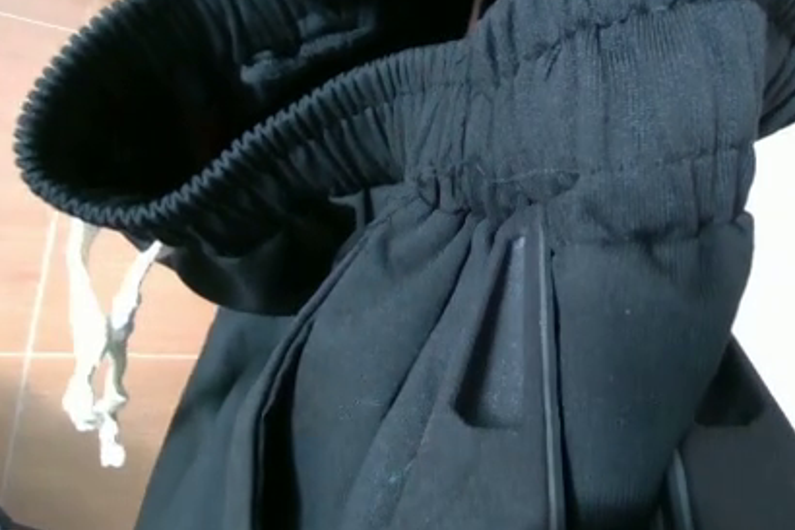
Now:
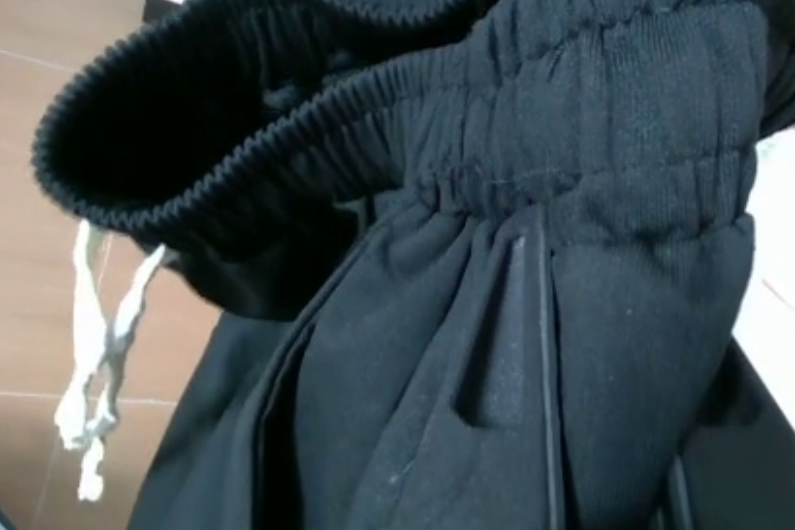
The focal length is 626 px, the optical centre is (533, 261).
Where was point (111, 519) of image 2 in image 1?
[85, 472]
